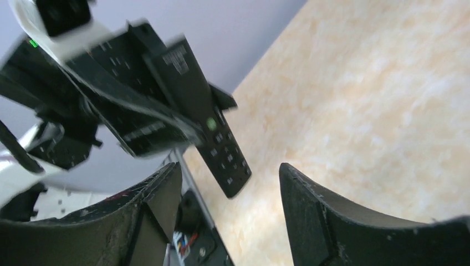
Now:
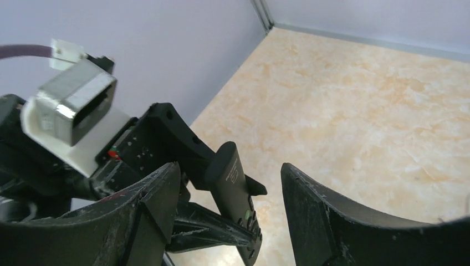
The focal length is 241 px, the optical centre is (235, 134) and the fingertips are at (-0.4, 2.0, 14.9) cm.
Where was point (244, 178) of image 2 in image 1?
[208, 87]
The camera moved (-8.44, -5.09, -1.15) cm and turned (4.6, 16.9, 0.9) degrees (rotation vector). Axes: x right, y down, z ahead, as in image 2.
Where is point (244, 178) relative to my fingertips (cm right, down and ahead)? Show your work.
Match in image 1: (208, 87)
Lens distortion: small
Corrected for the turn = (208, 87) rotated by (-4.6, -16.9, -0.9) degrees = (131, 105)
Disparity in x = 131 − 244 = -113 px
Pixels from centre = 131 − 235 = -104 px
Depth = (focal length × move right − pixels from centre × move ahead) / disparity = (241 × (-8.44) − (-104) × (-1.15)) / (-113) = (-2034.04 − 119.6) / (-113) = -2153.64 / (-113) = 19.1 cm
Right of the camera = (x − centre x) × depth / focal length = (244 − 235) × 19.1 / 241 = 0.7 cm
Down from the camera = (y − centre y) × depth / focal length = (178 − 134) × 19.1 / 241 = 3.5 cm
From the fingertips = (right, down, depth) − fingertips = (0.7, 3.5, 19.1) − (-0.4, 2.0, 14.9) = (1.1, 1.5, 4.2) cm
Is that point where the fingertips would close? no
